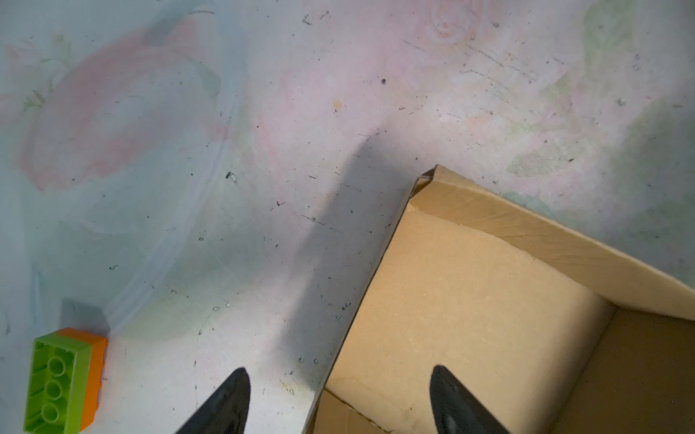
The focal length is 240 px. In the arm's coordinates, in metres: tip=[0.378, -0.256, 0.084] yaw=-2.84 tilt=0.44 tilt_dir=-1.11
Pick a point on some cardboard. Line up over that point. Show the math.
Cardboard: at (500, 297)
Where the gripper would land: (343, 311)
Gap right in the picture: about 0.103 m
Gap up in the picture: about 0.012 m
Picture right, in the arm's axes = (cos(yaw), sin(yaw)) = (cos(-2.84), sin(-2.84)) = (-0.955, -0.297)
Picture up, in the arm's axes = (-sin(yaw), cos(yaw)) = (0.297, -0.955)
Move = gap right * picture right + gap up * picture up = 0.103 * (-0.955, -0.297) + 0.012 * (0.297, -0.955) = (-0.095, -0.042) m
New position = tip + move = (0.378, -0.256) + (-0.095, -0.042) = (0.283, -0.298) m
Length of the move = sqrt((-0.095)^2 + (-0.042)^2) = 0.104 m
Lined up to begin with (within 0.02 m)? 0.104 >= 0.02, so no
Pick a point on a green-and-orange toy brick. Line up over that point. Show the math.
Green-and-orange toy brick: at (68, 351)
Where the gripper would land: (343, 311)
Gap right in the picture: about -0.194 m
Gap up in the picture: about -0.025 m
Picture right, in the arm's axes = (cos(yaw), sin(yaw)) = (cos(-2.84), sin(-2.84)) = (-0.955, -0.297)
Picture up, in the arm's axes = (-sin(yaw), cos(yaw)) = (0.297, -0.955)
Move = gap right * picture right + gap up * picture up = -0.194 * (-0.955, -0.297) + (-0.025) * (0.297, -0.955) = (0.178, 0.081) m
New position = tip + move = (0.378, -0.256) + (0.178, 0.081) = (0.556, -0.175) m
Length of the move = sqrt(0.178^2 + 0.081^2) = 0.196 m
Lined up to begin with (within 0.02 m)? 0.196 >= 0.02, so no
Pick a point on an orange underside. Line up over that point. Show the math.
Orange underside: at (97, 341)
Where the gripper would land: (343, 311)
Gap right in the picture: about -0.180 m
Gap up in the picture: about -0.022 m
Picture right, in the arm's axes = (cos(yaw), sin(yaw)) = (cos(-2.84), sin(-2.84)) = (-0.955, -0.297)
Picture up, in the arm's axes = (-sin(yaw), cos(yaw)) = (0.297, -0.955)
Move = gap right * picture right + gap up * picture up = -0.180 * (-0.955, -0.297) + (-0.022) * (0.297, -0.955) = (0.165, 0.074) m
New position = tip + move = (0.378, -0.256) + (0.165, 0.074) = (0.543, -0.182) m
Length of the move = sqrt(0.165^2 + 0.074^2) = 0.181 m
Lined up to begin with (within 0.02 m)? 0.181 >= 0.02, so no
